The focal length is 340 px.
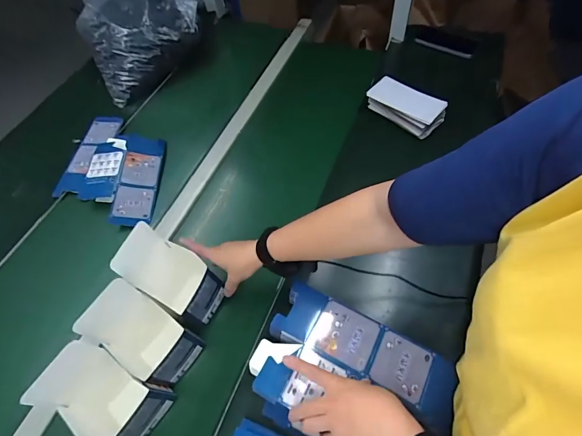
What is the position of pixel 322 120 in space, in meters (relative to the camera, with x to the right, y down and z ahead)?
(0.093, -0.290, 1.007)

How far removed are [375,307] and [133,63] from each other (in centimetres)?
78.6

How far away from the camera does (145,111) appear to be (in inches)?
36.65

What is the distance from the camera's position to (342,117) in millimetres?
1009

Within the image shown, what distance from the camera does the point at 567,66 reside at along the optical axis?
178.7 cm

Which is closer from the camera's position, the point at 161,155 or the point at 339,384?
the point at 339,384

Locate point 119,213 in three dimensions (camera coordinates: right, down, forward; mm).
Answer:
(-344, -9, 689)

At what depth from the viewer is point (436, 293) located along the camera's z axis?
55.4cm

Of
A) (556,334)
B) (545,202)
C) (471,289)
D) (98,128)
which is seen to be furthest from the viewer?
(98,128)

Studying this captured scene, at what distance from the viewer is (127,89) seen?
2.813 feet

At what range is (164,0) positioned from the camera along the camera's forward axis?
87.5cm

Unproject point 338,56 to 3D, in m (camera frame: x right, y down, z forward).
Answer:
(0.128, -0.436, 0.913)

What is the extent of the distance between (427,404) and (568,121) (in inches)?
15.51

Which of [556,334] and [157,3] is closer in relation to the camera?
[556,334]

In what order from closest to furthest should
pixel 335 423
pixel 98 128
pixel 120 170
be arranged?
pixel 335 423
pixel 120 170
pixel 98 128

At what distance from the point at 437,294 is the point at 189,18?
0.86 metres

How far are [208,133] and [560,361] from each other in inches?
42.23

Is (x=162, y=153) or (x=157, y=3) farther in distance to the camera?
(x=157, y=3)

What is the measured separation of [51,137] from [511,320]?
45.23 inches

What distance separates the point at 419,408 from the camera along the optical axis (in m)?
0.45

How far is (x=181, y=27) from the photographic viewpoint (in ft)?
2.82

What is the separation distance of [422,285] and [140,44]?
32.95 inches

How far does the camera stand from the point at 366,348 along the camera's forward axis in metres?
0.48
